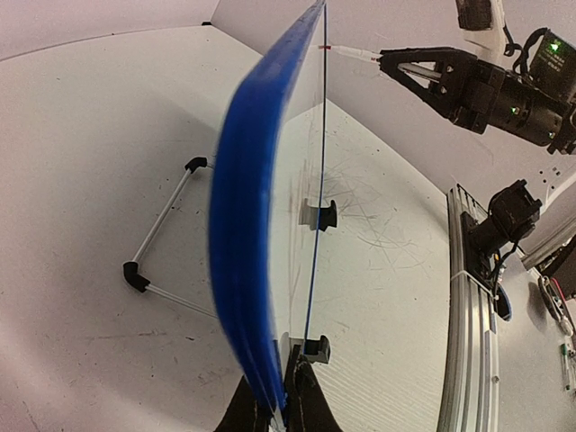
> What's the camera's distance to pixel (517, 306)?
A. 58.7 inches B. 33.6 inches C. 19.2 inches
C
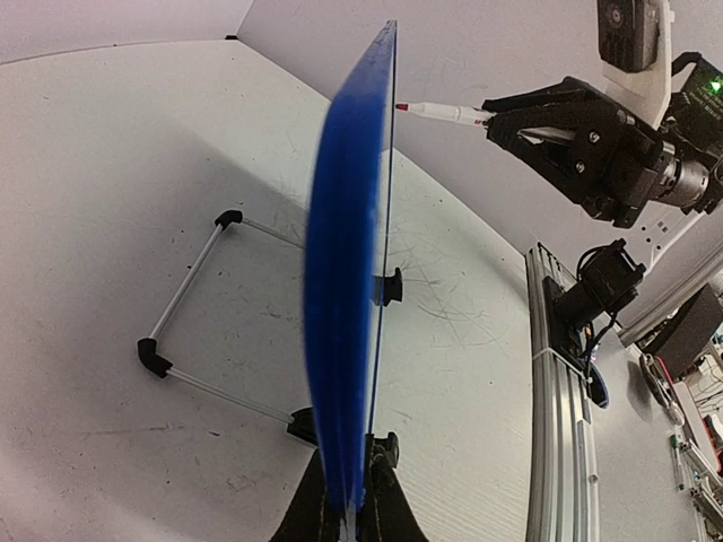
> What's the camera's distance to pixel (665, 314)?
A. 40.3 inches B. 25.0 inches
B
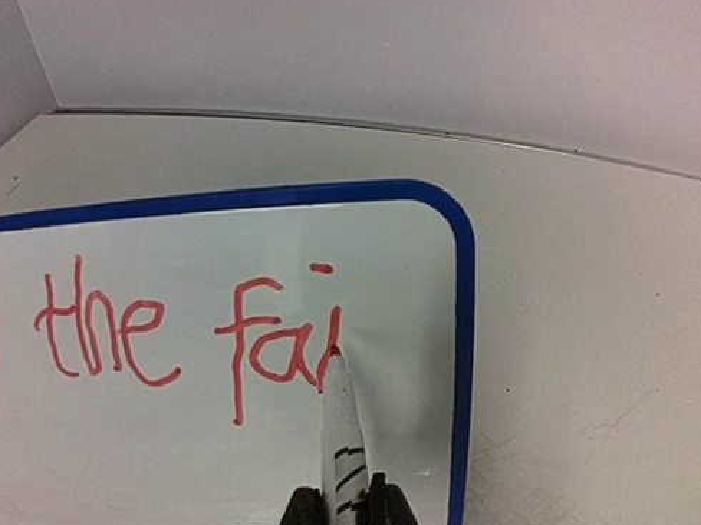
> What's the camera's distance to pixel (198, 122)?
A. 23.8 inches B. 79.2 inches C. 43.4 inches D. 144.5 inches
A
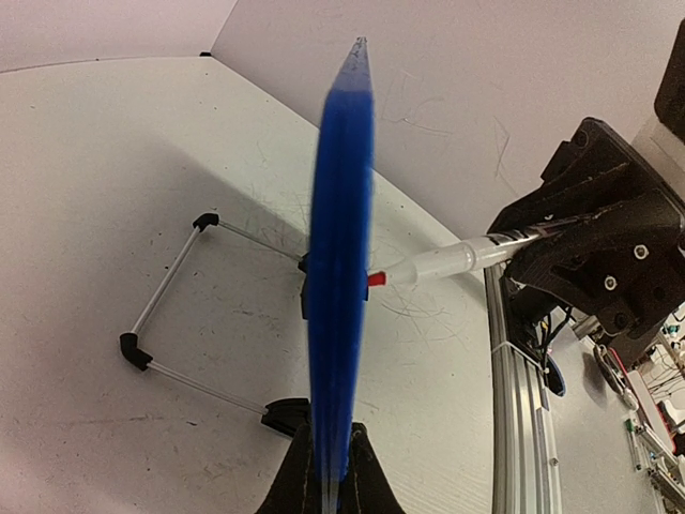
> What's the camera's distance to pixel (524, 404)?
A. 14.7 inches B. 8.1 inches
A
